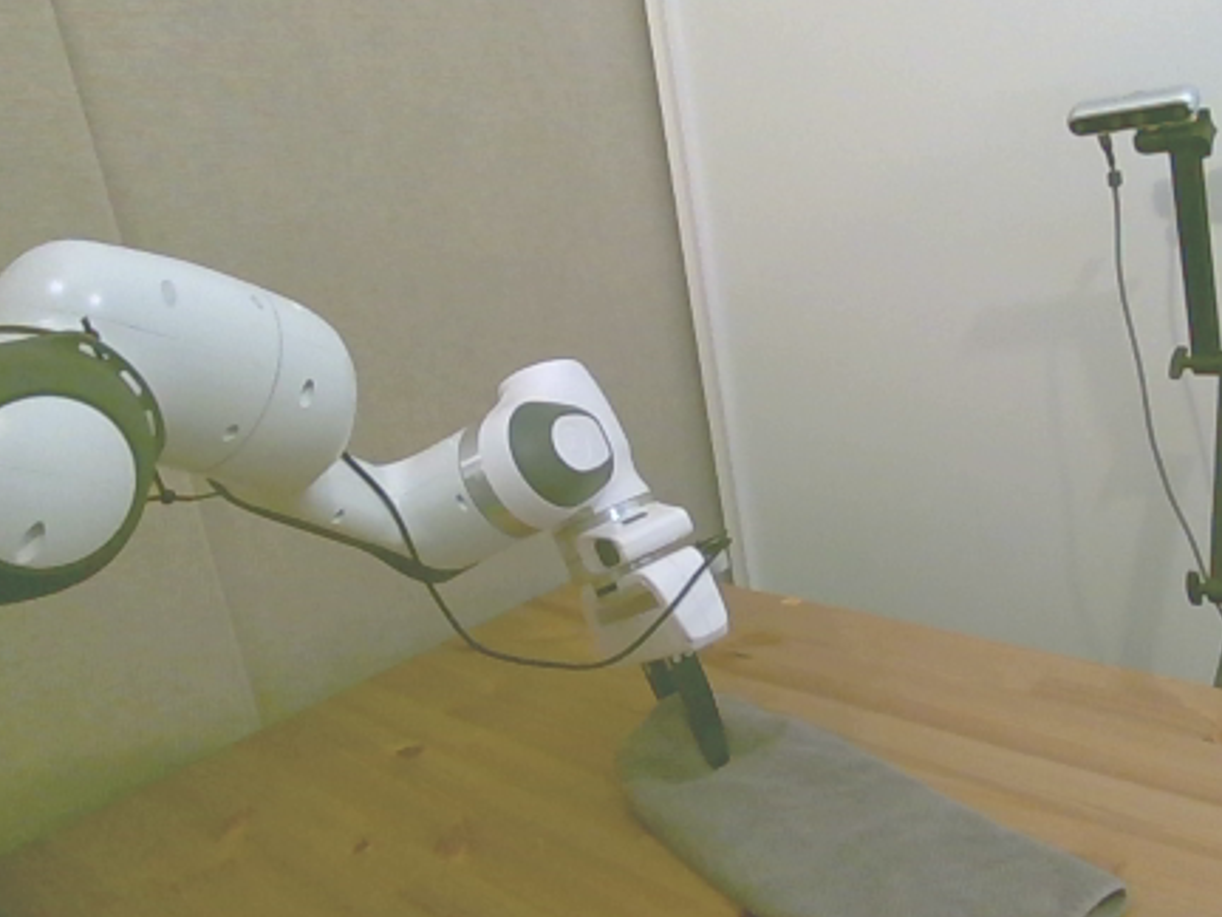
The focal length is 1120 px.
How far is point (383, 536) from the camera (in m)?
0.80
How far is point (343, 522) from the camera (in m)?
0.76
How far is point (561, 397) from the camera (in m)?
0.87
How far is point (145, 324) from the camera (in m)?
0.53
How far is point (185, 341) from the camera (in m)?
0.55
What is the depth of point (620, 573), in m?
0.86
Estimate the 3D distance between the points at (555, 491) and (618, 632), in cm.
18.9
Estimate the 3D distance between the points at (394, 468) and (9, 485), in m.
0.41
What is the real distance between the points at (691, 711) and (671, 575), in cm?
12.7
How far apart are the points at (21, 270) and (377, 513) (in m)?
0.31
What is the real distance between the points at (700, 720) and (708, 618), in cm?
10.7
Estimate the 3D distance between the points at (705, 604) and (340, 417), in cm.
31.0
